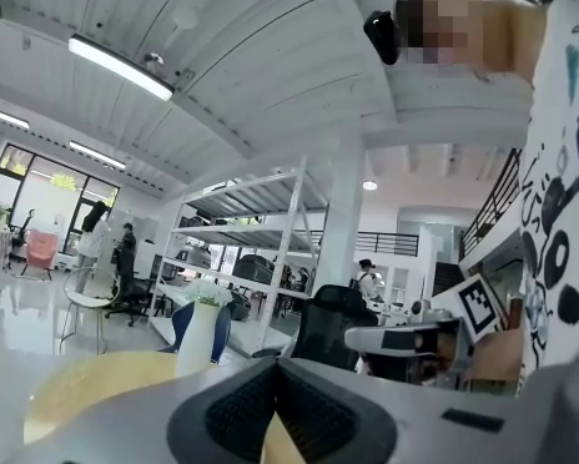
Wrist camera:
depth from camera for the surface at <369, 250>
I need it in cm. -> about 753.6 cm
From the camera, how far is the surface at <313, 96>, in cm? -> about 183.9 cm
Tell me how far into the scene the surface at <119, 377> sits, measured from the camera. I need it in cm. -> about 26.6 cm
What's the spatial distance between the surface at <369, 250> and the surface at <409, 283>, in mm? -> about 2855 mm
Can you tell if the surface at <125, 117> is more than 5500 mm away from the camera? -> no
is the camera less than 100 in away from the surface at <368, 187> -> no
